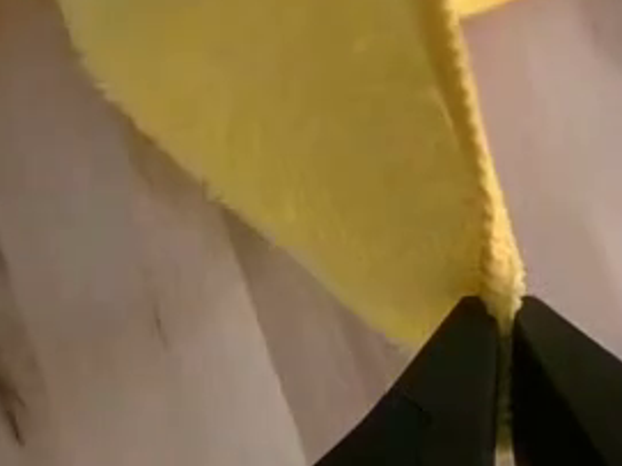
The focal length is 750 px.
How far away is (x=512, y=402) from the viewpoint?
0.088m

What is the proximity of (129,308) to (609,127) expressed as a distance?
12.9 cm

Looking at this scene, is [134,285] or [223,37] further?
[134,285]

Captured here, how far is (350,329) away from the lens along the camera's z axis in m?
0.174

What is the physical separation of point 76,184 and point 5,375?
0.041 meters

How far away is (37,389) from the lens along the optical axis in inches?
6.42

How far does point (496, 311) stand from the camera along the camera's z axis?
0.099 meters

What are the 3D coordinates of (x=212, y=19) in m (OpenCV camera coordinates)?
(-0.018, -0.040, 0.143)

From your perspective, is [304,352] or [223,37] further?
[304,352]

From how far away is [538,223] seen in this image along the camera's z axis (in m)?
0.184

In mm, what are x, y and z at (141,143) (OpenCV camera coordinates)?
(-37, -20, 173)

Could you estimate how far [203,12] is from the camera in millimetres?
144

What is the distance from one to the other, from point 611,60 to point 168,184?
0.121 metres

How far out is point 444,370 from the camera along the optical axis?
79 mm

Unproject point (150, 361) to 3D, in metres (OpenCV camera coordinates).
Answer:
(-0.033, 0.027, 0.167)

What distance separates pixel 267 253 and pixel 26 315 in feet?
0.166

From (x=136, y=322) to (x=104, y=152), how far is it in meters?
0.038

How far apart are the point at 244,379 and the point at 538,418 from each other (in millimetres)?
99

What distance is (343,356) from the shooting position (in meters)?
0.172

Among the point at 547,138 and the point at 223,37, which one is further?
the point at 547,138

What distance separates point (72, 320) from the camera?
166mm
